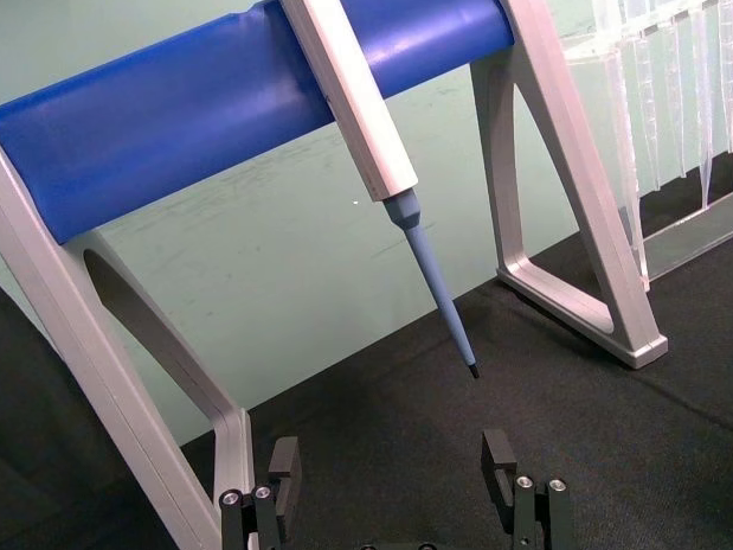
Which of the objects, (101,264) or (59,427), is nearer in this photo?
(101,264)

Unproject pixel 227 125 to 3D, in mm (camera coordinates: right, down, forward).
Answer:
(-71, -77, 238)

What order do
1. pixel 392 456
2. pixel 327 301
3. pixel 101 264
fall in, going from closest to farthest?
pixel 101 264
pixel 392 456
pixel 327 301

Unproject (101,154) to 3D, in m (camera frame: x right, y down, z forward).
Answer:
(-0.133, -0.060, 0.232)

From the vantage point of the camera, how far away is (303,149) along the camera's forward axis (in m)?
0.660

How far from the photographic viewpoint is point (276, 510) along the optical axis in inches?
5.84

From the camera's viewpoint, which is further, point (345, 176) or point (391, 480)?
point (345, 176)

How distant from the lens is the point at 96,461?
63.0 cm

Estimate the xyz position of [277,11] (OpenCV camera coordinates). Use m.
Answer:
(-0.044, -0.132, 0.230)

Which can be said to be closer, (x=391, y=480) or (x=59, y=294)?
(x=59, y=294)

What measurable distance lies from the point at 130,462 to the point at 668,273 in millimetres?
397

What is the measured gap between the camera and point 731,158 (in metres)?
0.462

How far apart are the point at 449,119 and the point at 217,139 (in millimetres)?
553

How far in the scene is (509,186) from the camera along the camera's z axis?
1.245 ft

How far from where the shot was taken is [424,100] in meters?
0.697

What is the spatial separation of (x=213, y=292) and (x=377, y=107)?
53.1cm

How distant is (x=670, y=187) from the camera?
1.527 ft

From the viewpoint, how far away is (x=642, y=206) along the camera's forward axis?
0.458 m

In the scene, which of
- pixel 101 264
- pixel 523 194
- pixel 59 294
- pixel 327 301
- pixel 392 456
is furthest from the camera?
pixel 523 194

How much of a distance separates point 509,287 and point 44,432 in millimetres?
594

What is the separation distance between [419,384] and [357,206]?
1.327ft

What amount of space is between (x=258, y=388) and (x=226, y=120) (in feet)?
1.987

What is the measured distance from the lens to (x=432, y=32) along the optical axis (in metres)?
0.242
